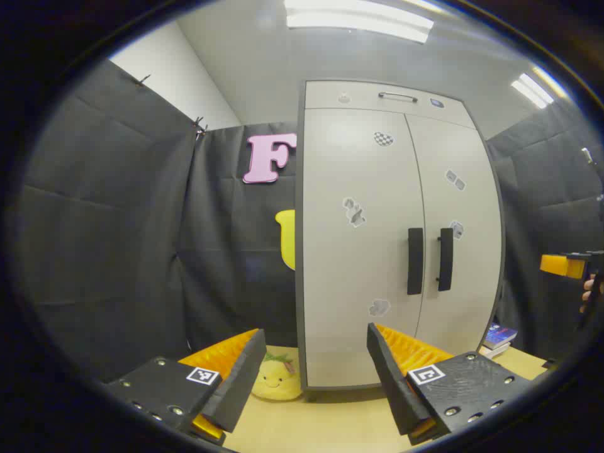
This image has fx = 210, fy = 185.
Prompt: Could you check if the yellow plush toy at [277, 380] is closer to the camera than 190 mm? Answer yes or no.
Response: No

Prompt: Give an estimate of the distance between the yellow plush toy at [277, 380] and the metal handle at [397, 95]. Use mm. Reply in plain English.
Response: About 1055 mm.

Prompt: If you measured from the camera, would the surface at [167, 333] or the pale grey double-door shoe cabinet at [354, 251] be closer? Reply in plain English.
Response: That's the pale grey double-door shoe cabinet at [354, 251].

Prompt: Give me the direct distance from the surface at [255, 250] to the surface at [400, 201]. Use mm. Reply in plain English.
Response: Roughly 760 mm.

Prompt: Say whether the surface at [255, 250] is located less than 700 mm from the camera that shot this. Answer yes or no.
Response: No

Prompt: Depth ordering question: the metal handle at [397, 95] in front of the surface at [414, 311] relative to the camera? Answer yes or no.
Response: No

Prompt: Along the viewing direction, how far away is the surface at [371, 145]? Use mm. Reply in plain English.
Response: The surface at [371, 145] sits about 416 mm away.

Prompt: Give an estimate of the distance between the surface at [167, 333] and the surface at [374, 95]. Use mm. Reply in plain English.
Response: Around 1328 mm.

